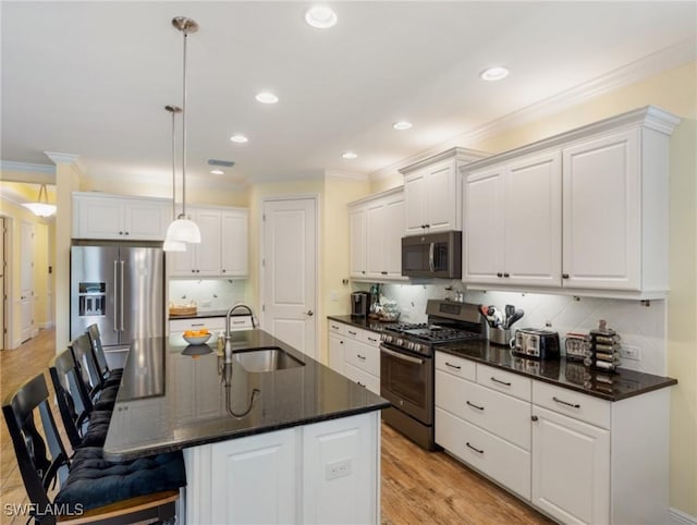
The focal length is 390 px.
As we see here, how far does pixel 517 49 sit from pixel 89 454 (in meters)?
3.01

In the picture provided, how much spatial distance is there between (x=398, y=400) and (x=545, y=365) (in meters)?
1.42

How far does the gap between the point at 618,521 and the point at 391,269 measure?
9.19ft

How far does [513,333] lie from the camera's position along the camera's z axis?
3.18 metres

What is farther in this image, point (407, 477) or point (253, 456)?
point (407, 477)

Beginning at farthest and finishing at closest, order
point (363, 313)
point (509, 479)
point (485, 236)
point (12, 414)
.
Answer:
point (363, 313), point (485, 236), point (509, 479), point (12, 414)

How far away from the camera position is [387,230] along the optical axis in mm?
4430

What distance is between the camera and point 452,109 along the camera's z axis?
10.2 ft

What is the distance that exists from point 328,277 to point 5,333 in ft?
20.9

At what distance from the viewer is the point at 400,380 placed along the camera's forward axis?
354 centimetres

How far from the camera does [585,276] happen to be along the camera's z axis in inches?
94.2

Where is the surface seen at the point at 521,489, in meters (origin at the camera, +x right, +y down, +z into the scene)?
(1.09, 1.43, 2.47)

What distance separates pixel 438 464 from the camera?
3033 millimetres

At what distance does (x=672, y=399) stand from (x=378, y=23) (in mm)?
2655

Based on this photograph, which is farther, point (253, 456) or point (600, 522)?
point (600, 522)

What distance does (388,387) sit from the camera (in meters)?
3.72

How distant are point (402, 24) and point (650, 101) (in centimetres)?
162

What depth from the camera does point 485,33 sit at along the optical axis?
2084 mm

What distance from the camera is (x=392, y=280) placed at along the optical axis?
4340 millimetres

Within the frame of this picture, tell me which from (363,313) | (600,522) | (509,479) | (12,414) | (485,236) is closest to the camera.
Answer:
(12,414)

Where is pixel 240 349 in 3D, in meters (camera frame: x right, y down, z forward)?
(-0.82, 0.66, 2.98)

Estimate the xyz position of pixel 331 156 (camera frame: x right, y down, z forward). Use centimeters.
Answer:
(-19, -120, 441)

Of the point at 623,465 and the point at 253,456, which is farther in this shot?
the point at 623,465
